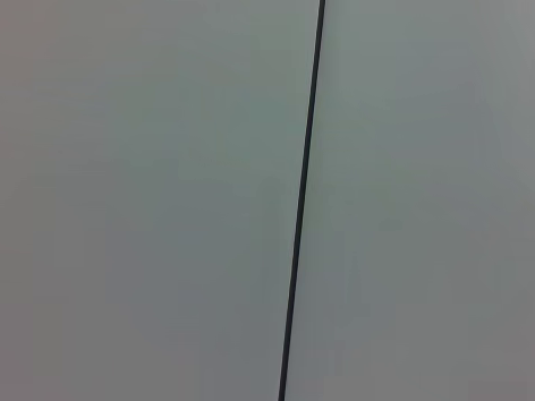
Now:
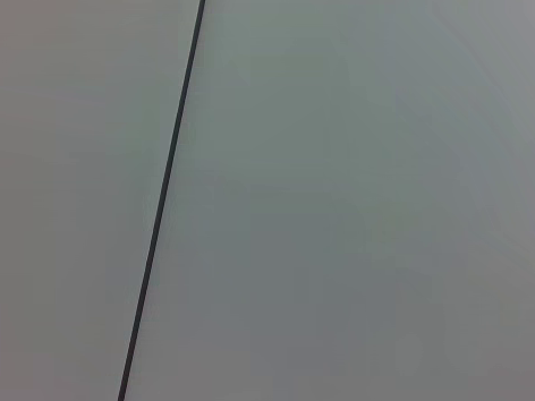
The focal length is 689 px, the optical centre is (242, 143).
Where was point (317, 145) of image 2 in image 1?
[468, 143]
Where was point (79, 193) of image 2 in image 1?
[215, 214]
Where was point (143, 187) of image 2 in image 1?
[279, 204]
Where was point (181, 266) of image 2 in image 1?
[329, 287]
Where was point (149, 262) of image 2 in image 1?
[293, 284]
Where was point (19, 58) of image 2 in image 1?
[143, 78]
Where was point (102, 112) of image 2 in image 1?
[230, 127]
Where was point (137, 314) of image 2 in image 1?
[287, 341]
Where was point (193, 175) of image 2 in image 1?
[331, 186]
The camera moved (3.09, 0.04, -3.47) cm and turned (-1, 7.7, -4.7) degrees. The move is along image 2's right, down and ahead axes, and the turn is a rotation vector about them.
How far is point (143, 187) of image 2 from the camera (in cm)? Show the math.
In image 1: (279, 204)
Lens distortion: small
Corrected for the turn = (279, 204) rotated by (1, -7.7, 4.7) degrees = (182, 191)
Shift in x = 182 − 143 = 39 px
Pixels from centre = 182 − 242 = -60 px
Depth = (focal length × move right − pixels from centre × move ahead) ÷ shift = (689 × 3.09 − (-60) × (-3.47)) ÷ 39 = (2129.01 − 208.2) ÷ 39 = 1920.81 ÷ 39 = 49.3 cm
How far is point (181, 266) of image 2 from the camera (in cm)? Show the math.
In image 1: (329, 287)
Lens distortion: small
Corrected for the turn = (329, 287) rotated by (1, -7.7, 4.7) degrees = (224, 276)
Shift in x = 224 − 181 = 43 px
Pixels from centre = 224 − 242 = -18 px
Depth = (focal length × move right − pixels from centre × move ahead) ÷ shift = (689 × 3.09 − (-18) × (-3.47)) ÷ 43 = (2129.01 − 62.46) ÷ 43 = 2066.55 ÷ 43 = 48.1 cm
